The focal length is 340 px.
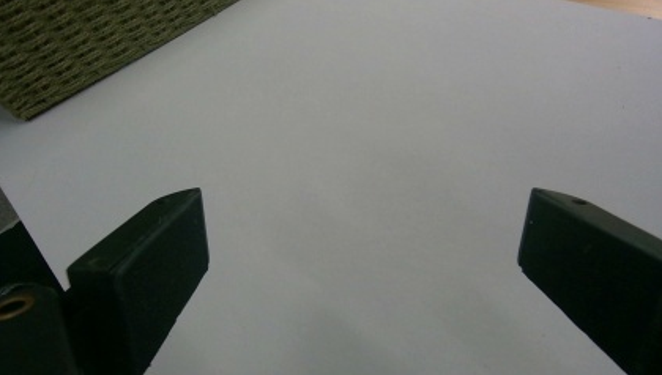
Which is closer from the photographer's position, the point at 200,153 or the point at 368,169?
the point at 368,169

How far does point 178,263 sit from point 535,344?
0.607 feet

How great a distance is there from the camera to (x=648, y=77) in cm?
27.8

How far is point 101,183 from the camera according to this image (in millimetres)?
281

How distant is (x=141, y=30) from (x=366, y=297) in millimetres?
368

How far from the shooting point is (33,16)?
0.303m

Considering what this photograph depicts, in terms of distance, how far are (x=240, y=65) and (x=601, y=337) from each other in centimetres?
35.8

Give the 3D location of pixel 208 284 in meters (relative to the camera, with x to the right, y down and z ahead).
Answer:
(-0.078, 0.062, 0.219)

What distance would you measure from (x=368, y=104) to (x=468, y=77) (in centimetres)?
9.4

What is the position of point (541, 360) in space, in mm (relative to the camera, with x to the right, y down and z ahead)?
(107, 88, 174)

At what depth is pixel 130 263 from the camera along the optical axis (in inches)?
2.40

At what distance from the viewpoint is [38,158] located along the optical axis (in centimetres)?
30.8

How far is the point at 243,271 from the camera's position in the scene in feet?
0.728

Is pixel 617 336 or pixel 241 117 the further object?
pixel 241 117

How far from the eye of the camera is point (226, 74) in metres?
0.348

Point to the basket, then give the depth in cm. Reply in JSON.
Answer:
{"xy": [92, 46], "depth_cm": 34.4}

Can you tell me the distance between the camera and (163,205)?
0.268 feet

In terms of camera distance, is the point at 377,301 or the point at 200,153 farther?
the point at 200,153
